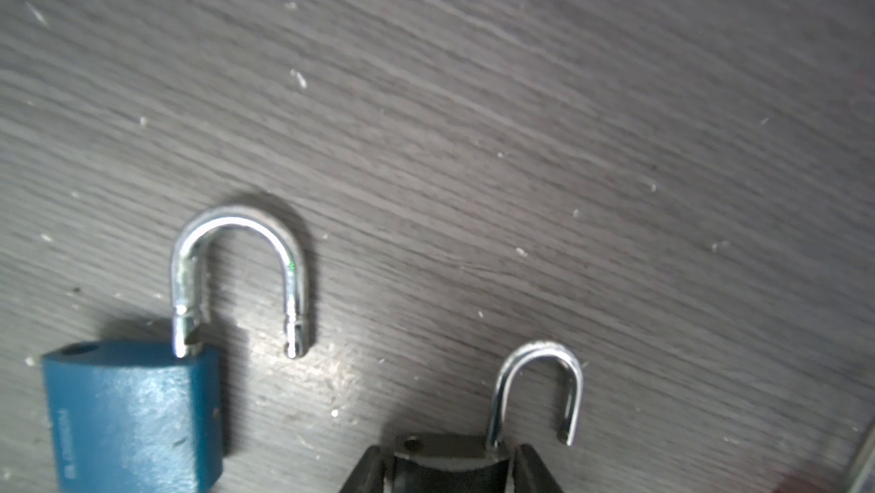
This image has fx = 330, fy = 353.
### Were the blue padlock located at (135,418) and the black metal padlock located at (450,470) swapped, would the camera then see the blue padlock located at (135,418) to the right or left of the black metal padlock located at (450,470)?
right

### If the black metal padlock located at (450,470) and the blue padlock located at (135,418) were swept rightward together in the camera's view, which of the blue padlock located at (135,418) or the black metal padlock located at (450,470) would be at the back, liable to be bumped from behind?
the blue padlock

